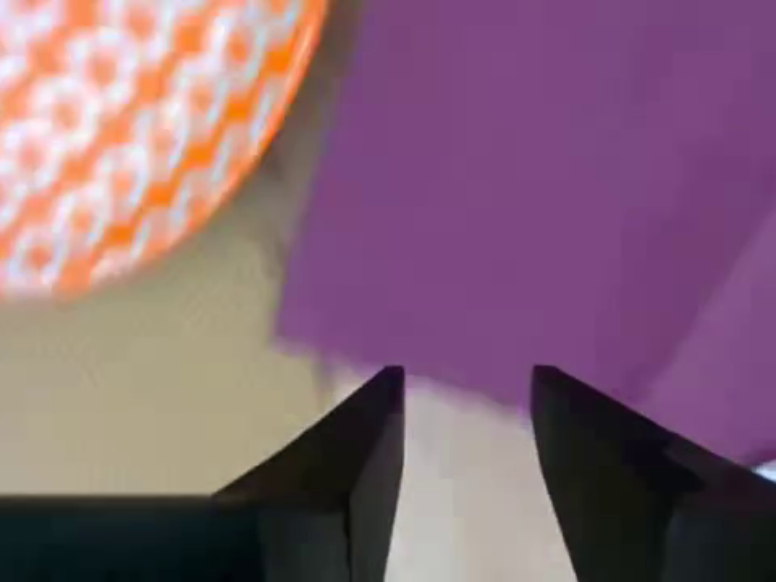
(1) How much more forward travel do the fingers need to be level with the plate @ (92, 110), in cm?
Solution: Around 5.6 centimeters forward.
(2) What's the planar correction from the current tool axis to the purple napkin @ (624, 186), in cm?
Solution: You'd move 4.6 centimeters right and 3.3 centimeters up.
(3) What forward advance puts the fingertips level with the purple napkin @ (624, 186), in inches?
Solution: The purple napkin @ (624, 186): 1.8 inches.
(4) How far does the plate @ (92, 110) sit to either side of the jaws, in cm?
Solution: My estimate is 9.9 centimeters left.
